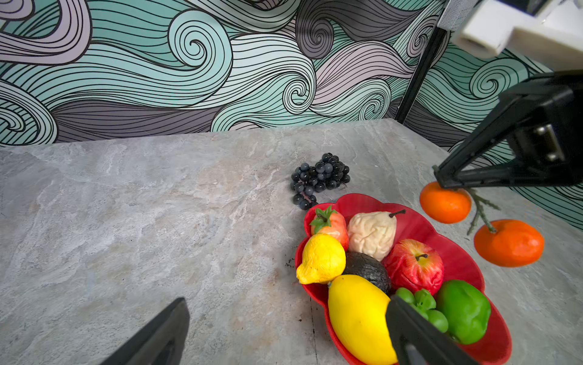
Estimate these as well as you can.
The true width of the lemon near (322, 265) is 4.9 cm.
